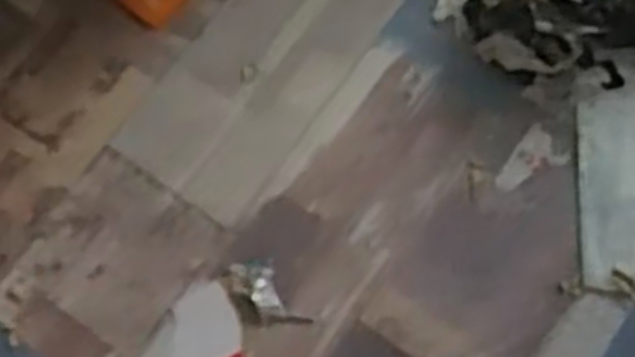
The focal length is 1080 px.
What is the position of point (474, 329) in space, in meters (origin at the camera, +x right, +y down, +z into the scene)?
(0.162, 0.156, 1.110)

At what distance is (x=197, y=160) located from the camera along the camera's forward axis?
117.7cm

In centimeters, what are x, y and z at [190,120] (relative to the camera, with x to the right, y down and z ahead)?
(-14.0, -6.4, 118.9)

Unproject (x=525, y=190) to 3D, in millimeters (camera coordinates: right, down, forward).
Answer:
(220, 13, 1140)

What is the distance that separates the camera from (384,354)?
1.110 meters

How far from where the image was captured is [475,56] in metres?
1.174

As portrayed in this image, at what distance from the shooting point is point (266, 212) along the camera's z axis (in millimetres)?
1159

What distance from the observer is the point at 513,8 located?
1149mm

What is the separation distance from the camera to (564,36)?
1.103 metres

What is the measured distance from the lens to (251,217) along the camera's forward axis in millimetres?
1160

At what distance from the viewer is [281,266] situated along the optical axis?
114.2 centimetres

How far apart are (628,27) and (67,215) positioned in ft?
2.051

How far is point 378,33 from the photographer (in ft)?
3.913

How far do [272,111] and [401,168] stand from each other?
0.508ft

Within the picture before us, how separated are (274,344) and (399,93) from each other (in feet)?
0.994

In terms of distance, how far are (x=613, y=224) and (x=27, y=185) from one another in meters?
0.628

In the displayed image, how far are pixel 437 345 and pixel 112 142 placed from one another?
414 millimetres

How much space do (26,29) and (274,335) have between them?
0.451m
